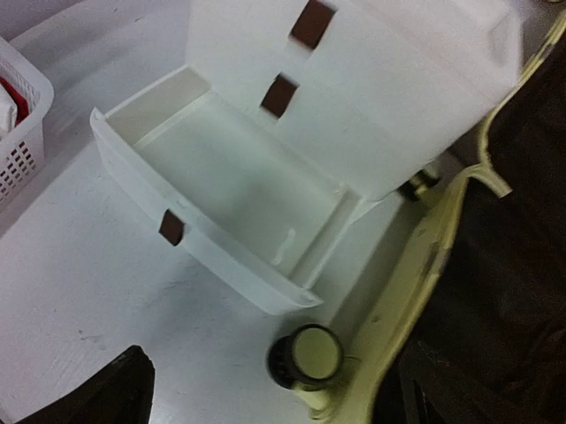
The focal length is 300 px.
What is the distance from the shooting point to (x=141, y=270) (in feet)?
0.895

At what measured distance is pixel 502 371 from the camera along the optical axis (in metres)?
0.322

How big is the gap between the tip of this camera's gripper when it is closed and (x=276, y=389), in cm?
20.8

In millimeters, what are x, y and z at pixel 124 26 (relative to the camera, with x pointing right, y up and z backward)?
(-261, 319, -407)

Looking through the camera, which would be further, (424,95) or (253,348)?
(253,348)

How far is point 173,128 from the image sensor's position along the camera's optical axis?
0.350 metres

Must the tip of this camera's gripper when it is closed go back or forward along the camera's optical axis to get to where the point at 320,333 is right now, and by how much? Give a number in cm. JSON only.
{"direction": "forward", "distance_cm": 15.6}

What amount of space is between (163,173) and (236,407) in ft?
0.841

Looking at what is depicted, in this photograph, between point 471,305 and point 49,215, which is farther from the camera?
point 471,305

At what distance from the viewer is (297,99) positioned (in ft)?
0.783

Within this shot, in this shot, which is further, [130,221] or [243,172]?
[243,172]

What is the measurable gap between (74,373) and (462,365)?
451mm

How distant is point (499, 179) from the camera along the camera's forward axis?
334 millimetres

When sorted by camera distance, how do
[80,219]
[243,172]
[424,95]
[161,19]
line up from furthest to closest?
1. [161,19]
2. [243,172]
3. [80,219]
4. [424,95]

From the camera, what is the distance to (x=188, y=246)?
28.2cm

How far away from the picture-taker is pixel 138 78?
0.368m

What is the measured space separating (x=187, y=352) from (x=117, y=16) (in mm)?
551

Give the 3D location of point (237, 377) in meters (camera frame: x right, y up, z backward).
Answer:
(-0.037, -0.156, -0.258)

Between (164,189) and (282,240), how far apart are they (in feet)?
0.478

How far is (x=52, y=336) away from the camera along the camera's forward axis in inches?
8.54

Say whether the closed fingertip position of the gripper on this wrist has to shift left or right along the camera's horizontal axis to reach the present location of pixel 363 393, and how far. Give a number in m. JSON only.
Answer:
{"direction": "right", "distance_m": 0.062}

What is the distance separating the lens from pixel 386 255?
0.364 m

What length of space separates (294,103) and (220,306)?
7.82 inches

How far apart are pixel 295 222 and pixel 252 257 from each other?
12.0 cm

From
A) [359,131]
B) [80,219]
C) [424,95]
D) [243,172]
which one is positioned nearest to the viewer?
[424,95]

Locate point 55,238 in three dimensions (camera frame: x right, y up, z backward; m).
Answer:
(-0.228, -0.026, -0.255)

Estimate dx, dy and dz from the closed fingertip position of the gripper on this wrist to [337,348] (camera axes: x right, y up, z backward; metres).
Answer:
(0.053, -0.069, -0.153)
